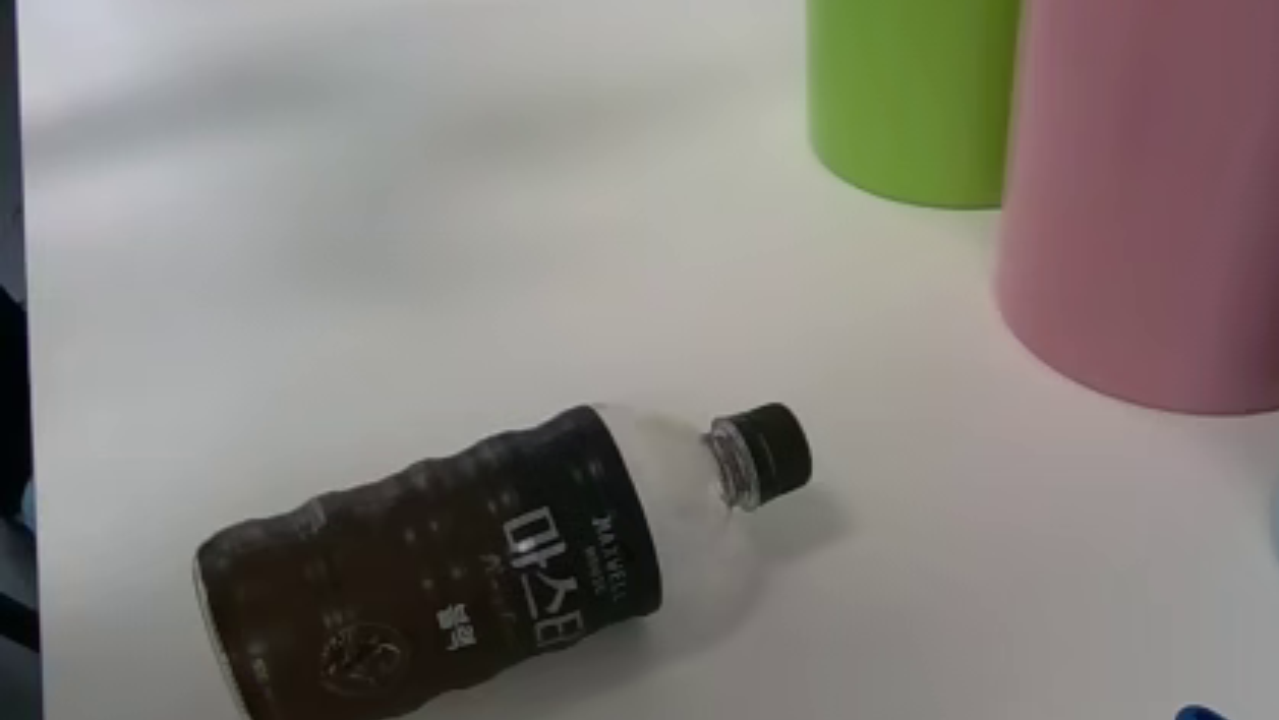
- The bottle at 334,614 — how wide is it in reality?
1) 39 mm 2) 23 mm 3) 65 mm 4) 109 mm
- 3) 65 mm
